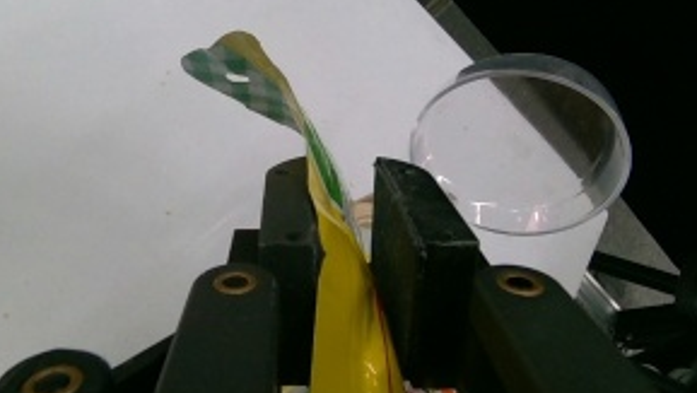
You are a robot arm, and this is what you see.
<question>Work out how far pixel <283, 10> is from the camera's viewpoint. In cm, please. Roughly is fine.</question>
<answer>About 37cm.</answer>
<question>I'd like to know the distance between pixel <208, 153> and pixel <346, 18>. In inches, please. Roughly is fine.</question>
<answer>About 7in.</answer>
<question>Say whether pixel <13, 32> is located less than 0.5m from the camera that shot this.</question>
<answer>Yes.</answer>
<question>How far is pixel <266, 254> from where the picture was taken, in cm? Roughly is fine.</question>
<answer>About 8cm.</answer>
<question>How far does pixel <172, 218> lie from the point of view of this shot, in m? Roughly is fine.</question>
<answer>About 0.28m.</answer>
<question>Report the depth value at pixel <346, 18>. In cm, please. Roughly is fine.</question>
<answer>About 40cm.</answer>
